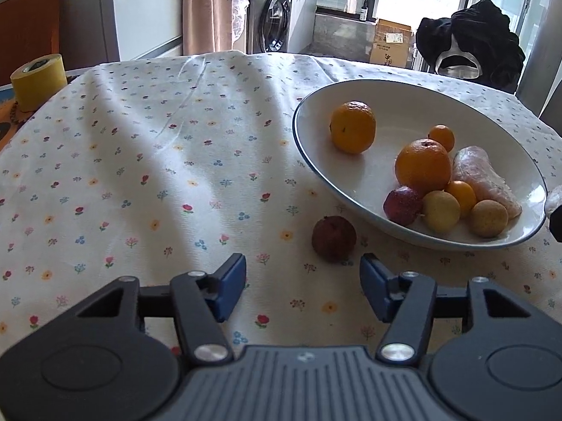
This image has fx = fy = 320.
In a left-right flipped copy of this picture, which side would the dark red fruit @ <334, 239> be on relative to the yellow tape roll @ <39, 81>, left or right?
A: right
B: left
=> B
If this photo were turned upside down, would the yellow tape roll @ <39, 81> show up to the left or right of the dark red fruit @ <334, 239>?
A: right
B: left
=> A
Would the yellow tape roll @ <39, 81> need a longer hook than the dark red fruit @ <334, 239> to pull it in to the camera?
A: no
B: yes
=> B
